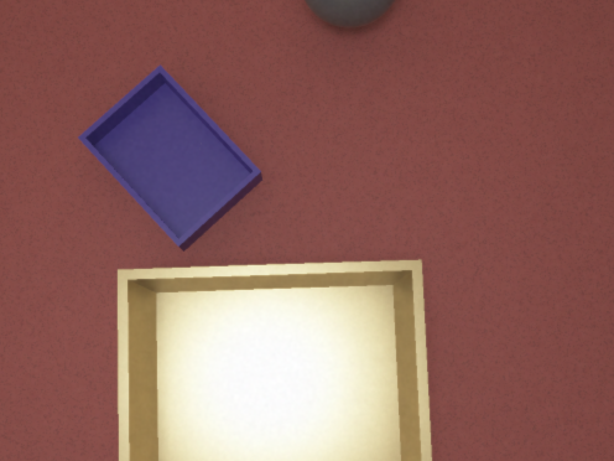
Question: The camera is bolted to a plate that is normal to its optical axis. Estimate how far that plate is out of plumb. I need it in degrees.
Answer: 80

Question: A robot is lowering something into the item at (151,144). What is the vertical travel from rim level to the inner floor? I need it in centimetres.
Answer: 1.5

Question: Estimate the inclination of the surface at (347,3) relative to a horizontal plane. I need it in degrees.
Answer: 63

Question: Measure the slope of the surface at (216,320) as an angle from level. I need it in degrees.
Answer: 0

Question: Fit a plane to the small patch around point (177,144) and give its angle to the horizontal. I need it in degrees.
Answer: 0

